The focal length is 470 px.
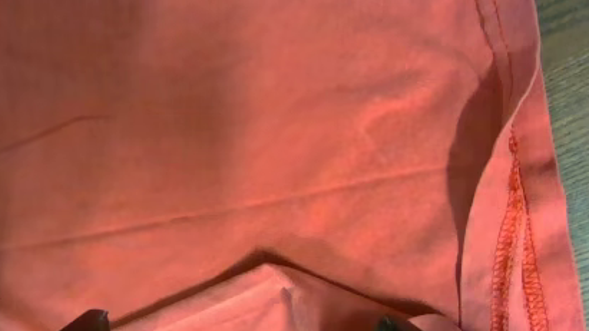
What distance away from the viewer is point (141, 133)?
0.774ft

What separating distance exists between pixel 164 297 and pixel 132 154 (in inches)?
3.10

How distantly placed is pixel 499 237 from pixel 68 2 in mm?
240

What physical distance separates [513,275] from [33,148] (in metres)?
0.25

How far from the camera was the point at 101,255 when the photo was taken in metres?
0.25

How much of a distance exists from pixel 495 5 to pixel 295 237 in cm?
12.7

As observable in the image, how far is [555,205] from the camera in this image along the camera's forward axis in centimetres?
19.1

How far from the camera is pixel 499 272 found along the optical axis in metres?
0.20

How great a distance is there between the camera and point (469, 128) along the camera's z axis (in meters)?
0.20

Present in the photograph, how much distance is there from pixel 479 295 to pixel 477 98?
0.267ft

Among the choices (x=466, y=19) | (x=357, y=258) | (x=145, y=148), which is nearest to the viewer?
(x=466, y=19)

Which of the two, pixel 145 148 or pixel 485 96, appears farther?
pixel 145 148

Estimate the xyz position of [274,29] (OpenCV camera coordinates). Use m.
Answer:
(-0.010, -0.062, 0.212)

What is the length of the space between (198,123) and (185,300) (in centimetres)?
9.3

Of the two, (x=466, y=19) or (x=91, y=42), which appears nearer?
(x=466, y=19)

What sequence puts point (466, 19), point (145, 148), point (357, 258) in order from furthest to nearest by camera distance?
point (145, 148), point (357, 258), point (466, 19)

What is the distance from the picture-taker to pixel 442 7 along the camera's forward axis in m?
0.19

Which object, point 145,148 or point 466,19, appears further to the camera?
point 145,148

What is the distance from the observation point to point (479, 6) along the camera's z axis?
190 millimetres

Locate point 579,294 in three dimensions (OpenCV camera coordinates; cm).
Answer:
(10.9, 5.0, 19.2)

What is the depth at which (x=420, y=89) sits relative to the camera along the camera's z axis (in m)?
0.20

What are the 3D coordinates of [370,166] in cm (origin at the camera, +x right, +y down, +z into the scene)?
(3.2, 0.1, 20.8)

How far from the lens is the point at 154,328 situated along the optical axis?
246 mm
